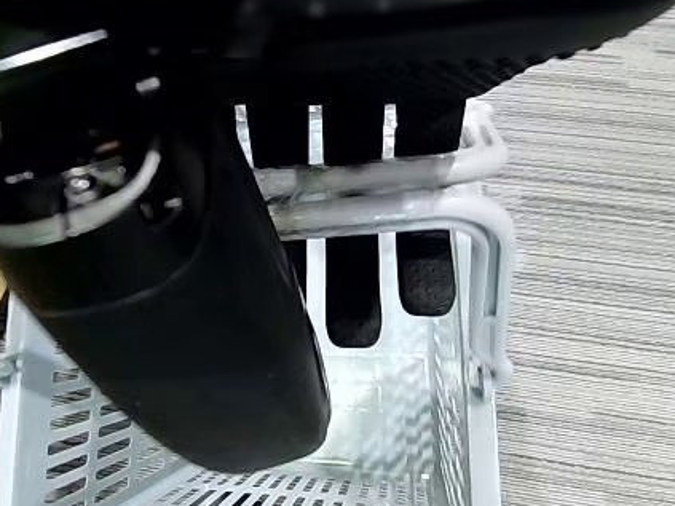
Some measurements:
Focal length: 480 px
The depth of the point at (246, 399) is 82mm.
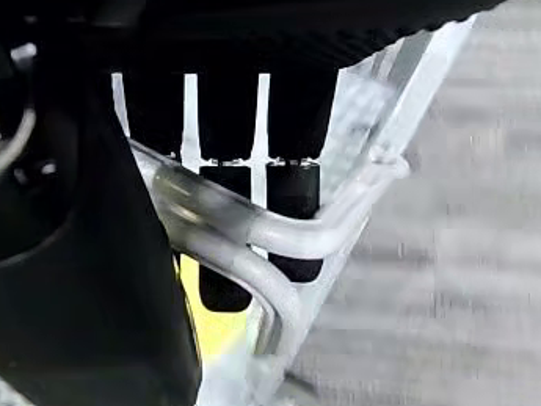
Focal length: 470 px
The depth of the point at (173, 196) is 100mm.
